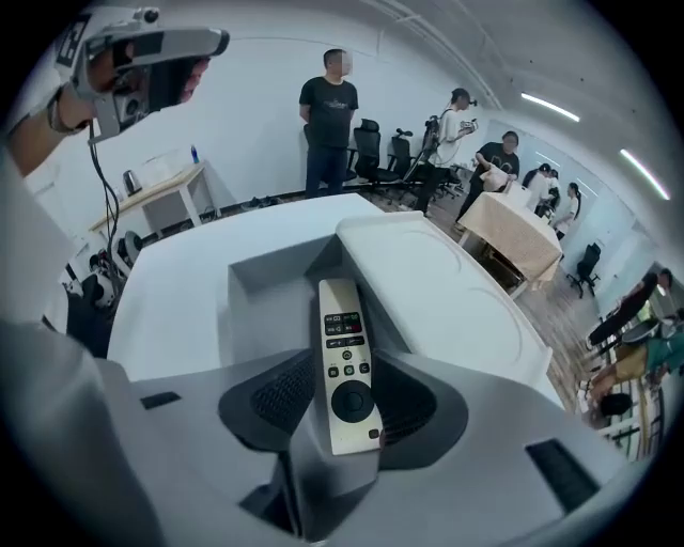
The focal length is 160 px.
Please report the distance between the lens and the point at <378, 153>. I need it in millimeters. 2127 millimeters.
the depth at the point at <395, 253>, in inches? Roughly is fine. 6 inches.
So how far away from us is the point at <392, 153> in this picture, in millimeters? 2381 millimeters.
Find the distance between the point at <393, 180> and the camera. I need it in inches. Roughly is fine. 79 inches.
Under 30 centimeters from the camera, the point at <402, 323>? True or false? True.
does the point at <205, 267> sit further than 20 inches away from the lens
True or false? False.
